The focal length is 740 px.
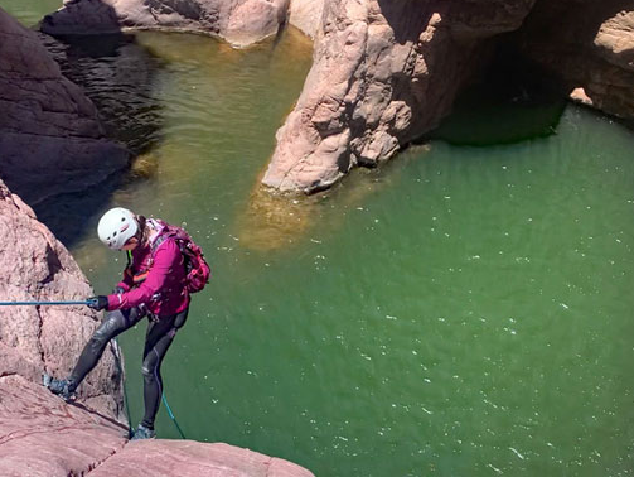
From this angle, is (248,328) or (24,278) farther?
(248,328)

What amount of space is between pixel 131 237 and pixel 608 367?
19.7 ft

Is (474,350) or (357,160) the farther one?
(357,160)

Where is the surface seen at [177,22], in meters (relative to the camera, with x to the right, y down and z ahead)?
(-3.31, -5.11, 17.43)

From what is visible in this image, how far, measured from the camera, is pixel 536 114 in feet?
41.8

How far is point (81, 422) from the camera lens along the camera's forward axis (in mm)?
5872

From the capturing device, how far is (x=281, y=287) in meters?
9.81

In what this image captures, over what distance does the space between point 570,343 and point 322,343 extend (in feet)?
9.99

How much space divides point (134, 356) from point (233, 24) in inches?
407

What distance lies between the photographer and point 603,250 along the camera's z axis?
10.4 meters

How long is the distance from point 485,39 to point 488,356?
637 centimetres

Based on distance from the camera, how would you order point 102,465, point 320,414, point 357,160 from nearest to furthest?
point 102,465 → point 320,414 → point 357,160

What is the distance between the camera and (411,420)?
8.16m

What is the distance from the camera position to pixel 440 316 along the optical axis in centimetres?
940

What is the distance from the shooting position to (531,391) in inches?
335

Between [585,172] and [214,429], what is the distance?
7.23 meters

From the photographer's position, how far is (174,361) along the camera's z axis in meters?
8.65

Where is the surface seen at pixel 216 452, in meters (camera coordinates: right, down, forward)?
(-0.74, 1.57, 5.36)

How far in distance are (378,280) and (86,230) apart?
14.6 ft

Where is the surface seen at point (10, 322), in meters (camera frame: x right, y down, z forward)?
(-2.59, 0.71, 6.12)

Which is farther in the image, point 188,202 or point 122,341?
point 188,202

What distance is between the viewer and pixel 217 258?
33.8ft

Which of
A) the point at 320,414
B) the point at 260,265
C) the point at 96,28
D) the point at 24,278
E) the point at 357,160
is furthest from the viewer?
the point at 96,28
